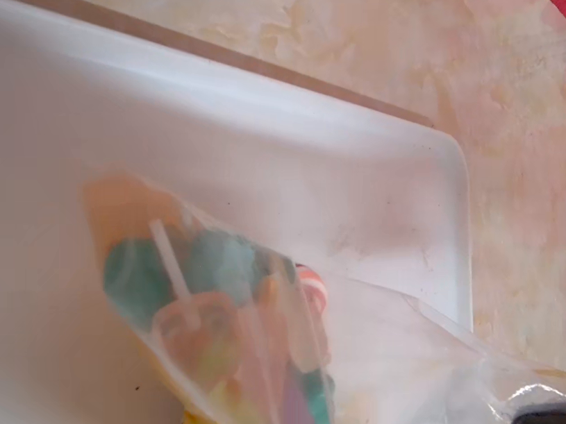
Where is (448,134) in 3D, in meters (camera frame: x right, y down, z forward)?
(0.122, -0.053, 0.337)

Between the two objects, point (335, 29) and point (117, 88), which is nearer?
point (117, 88)

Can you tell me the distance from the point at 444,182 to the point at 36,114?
282 millimetres

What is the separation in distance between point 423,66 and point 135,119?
24.0 centimetres

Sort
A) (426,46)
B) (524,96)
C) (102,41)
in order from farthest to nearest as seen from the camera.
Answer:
(524,96), (426,46), (102,41)

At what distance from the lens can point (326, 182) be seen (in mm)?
260

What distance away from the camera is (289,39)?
0.822ft

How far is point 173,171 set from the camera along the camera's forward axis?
196mm

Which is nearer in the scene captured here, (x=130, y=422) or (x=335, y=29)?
(x=130, y=422)

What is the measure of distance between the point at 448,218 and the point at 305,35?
17.8cm

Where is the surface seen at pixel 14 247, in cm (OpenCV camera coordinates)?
(-8.7, 1.1, 15.4)

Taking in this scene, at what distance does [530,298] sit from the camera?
48.0 cm

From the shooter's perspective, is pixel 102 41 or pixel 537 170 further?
pixel 537 170

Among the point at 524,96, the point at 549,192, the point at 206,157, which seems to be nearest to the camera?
the point at 206,157

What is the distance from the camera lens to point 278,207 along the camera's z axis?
0.769 ft

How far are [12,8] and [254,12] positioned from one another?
11.3 cm

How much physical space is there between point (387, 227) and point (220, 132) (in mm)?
136

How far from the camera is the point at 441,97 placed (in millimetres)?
363

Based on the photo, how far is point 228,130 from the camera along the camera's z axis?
21.5 cm

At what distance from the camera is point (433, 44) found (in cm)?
35.8

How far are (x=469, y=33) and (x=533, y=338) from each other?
0.296m

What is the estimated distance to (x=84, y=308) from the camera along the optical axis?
0.550ft

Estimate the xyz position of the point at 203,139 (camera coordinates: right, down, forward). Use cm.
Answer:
(-3.5, -3.0, 20.6)
